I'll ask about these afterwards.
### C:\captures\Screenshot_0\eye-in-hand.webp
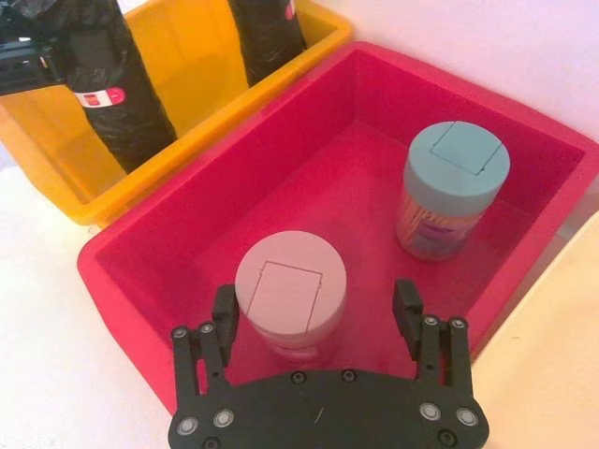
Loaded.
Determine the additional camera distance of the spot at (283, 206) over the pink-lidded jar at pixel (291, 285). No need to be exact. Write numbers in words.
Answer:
Twelve centimetres.
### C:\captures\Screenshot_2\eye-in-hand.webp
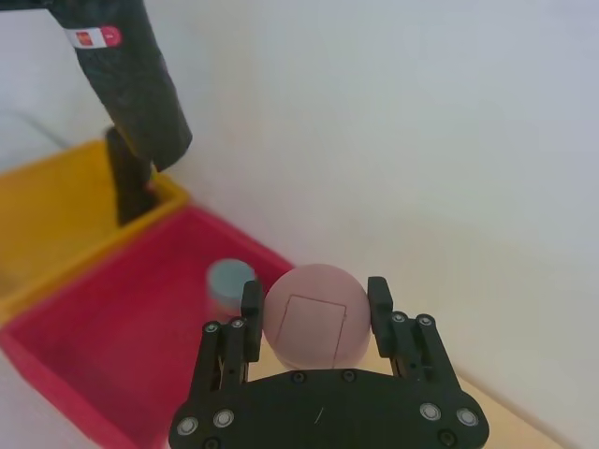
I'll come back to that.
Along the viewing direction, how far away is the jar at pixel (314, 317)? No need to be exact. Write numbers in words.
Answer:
Sixteen centimetres.
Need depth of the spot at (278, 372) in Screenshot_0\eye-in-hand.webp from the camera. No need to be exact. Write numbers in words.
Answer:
Twenty-three centimetres.
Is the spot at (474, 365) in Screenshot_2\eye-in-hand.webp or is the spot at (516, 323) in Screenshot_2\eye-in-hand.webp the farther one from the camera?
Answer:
The spot at (474, 365) in Screenshot_2\eye-in-hand.webp.
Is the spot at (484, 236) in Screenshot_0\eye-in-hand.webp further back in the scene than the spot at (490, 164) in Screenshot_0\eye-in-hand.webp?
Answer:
Yep.
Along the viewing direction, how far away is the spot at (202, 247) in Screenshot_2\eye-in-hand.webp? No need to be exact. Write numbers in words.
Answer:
Forty-nine centimetres.
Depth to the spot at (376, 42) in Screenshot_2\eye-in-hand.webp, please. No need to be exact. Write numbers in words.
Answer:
Twenty-seven centimetres.
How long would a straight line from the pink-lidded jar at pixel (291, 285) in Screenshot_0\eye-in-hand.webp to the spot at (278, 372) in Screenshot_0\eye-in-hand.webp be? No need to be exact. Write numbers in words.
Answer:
Nine centimetres.
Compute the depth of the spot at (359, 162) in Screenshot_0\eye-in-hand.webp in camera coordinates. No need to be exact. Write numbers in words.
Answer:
Twenty-nine centimetres.
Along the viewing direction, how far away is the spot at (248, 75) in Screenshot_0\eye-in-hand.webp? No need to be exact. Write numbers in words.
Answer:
Twenty-nine centimetres.
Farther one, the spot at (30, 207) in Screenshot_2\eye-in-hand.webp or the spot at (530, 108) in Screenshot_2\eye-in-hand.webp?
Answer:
The spot at (30, 207) in Screenshot_2\eye-in-hand.webp.
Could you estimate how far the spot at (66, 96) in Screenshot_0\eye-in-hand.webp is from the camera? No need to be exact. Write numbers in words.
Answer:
Thirty-two centimetres.
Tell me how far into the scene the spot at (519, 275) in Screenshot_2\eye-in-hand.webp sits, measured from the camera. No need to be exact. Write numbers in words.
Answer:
Twenty-nine centimetres.
